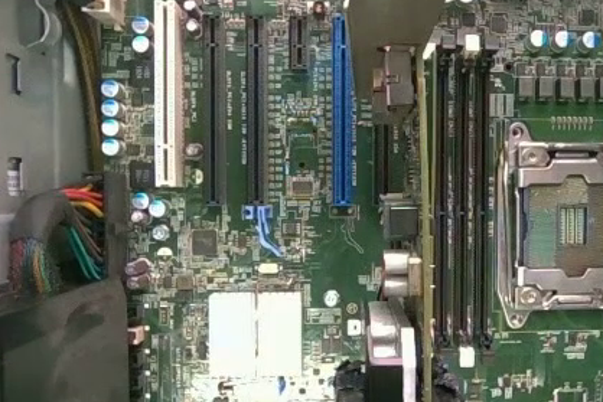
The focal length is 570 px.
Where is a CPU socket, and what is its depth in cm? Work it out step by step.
Position in the image: (567, 195)
Endpoints: (569, 142), (571, 309)
Apparent size = sqrt((571 - 569)^2 + (309 - 142)^2) = 167 px
Real size ≈ 8.4 cm
Depth = focal length * real size / apparent size = 570 * 8.4 / 167 = 28.7 cm
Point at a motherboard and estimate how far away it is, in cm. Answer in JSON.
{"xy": [587, 244], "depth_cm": 28.6}
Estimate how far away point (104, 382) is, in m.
0.228
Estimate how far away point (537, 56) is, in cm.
28.3
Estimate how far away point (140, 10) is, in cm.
27.0
